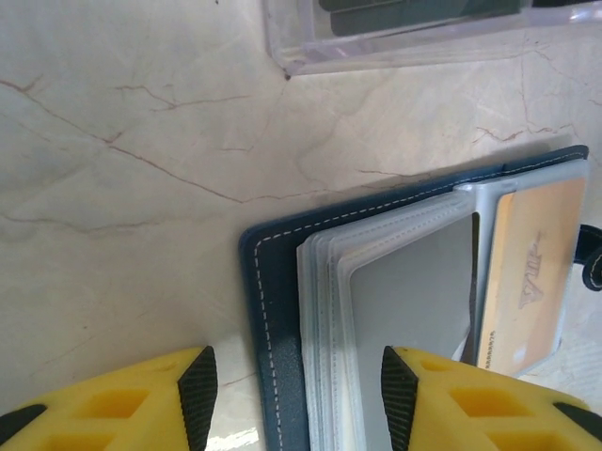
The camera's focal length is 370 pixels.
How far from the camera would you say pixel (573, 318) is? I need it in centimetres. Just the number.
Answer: 22.1
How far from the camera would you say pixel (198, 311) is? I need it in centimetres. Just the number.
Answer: 8.8
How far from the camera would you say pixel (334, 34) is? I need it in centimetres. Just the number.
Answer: 8.5
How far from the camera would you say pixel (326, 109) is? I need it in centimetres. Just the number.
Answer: 9.3
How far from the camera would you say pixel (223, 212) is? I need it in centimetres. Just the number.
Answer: 8.5
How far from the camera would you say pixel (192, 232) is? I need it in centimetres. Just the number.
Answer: 8.3
